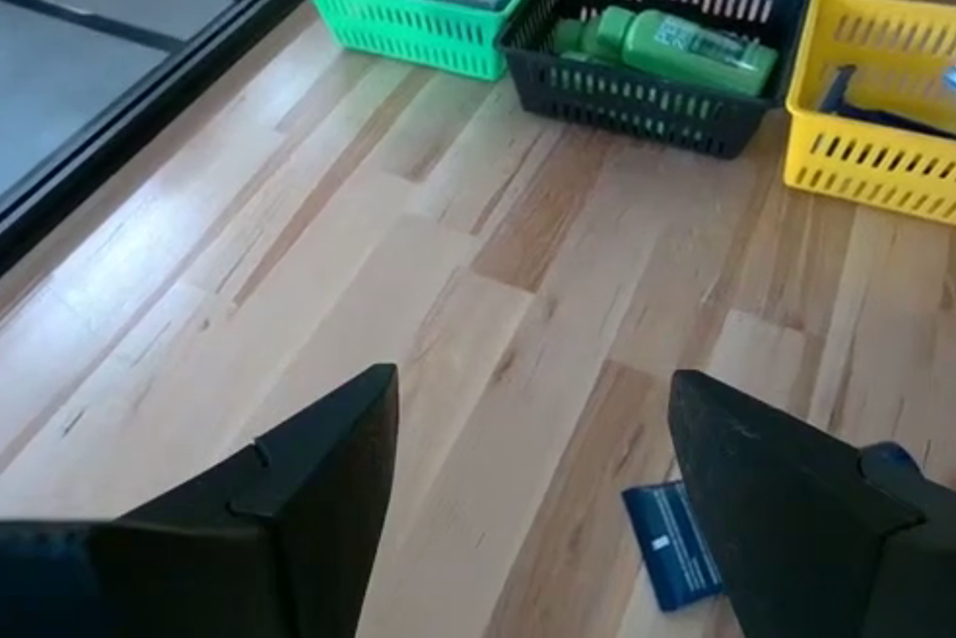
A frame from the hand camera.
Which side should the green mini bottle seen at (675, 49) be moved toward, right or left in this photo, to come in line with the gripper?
Left.
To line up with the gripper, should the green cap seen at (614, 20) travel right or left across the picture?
Left.
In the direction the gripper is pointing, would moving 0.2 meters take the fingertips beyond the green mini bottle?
No.
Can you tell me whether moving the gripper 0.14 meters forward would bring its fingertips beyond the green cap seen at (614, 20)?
No.
